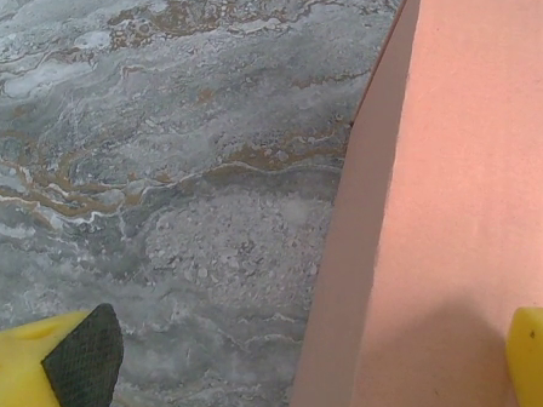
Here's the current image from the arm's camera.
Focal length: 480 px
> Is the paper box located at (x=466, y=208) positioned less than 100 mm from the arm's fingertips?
yes
